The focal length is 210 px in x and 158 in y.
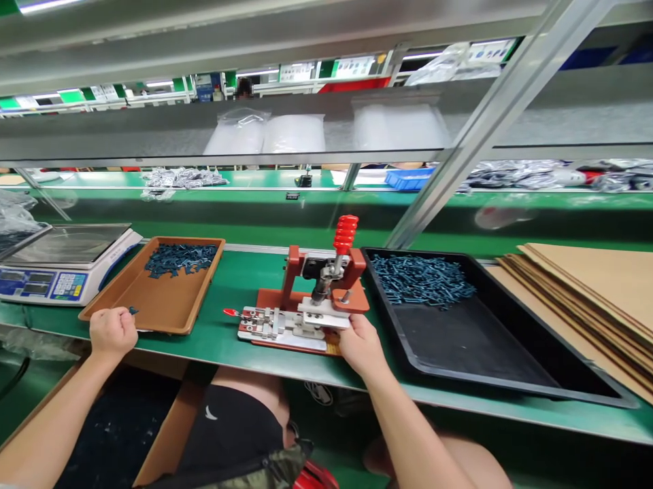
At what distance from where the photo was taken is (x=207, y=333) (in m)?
0.40

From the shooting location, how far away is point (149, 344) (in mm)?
342

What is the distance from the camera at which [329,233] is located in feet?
5.17

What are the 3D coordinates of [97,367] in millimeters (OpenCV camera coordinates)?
(-366, 286, 242)

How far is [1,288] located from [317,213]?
4.802 ft

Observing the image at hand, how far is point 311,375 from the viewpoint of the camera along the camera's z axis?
15.95 inches

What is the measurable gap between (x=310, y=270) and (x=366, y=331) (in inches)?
6.39

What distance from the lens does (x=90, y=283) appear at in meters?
0.35

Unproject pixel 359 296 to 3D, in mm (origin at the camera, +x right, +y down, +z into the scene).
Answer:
(49, 115, 413)

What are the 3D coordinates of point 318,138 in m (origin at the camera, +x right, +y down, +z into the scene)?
(-0.017, -0.314, 0.510)

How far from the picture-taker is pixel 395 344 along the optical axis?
0.47 metres

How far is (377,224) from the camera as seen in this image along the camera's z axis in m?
1.68

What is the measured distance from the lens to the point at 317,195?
4.233 feet

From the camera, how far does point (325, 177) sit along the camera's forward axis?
1515mm

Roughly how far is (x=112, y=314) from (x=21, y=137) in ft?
2.85
